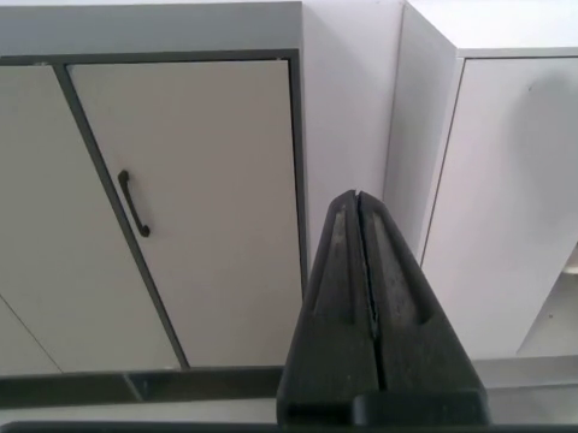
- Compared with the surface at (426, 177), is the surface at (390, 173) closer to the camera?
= No
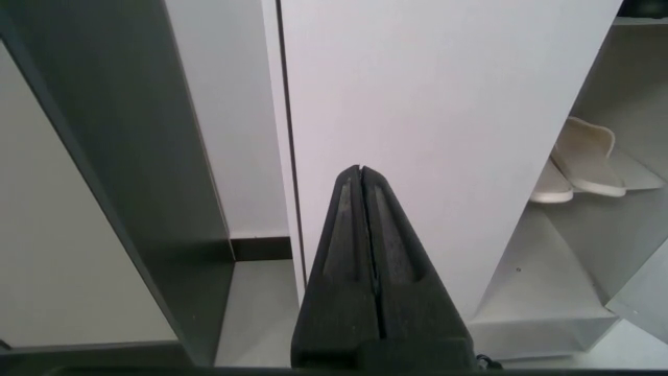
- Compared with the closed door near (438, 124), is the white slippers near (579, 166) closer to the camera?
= No
